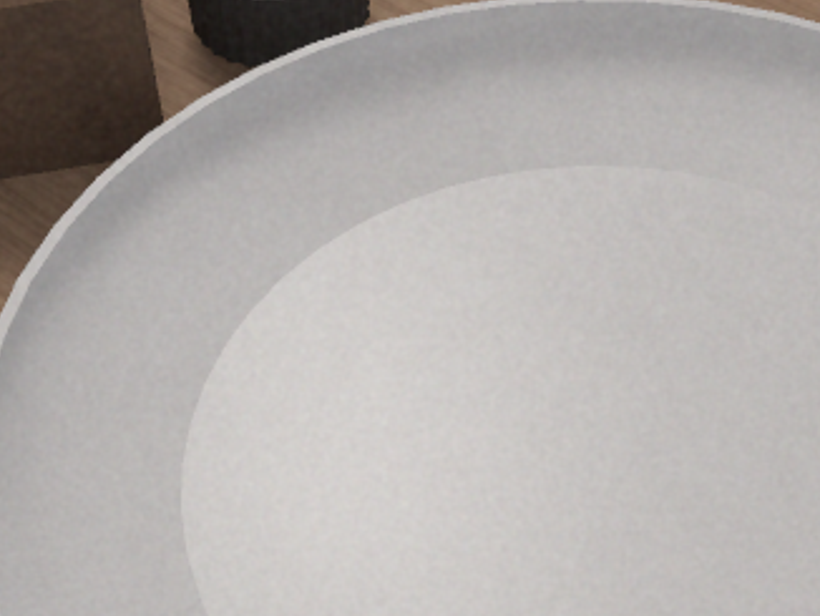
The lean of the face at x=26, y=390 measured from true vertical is 45°.
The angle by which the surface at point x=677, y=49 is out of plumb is 49°.
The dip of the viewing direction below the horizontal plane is 46°.
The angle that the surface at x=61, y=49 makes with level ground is 90°.
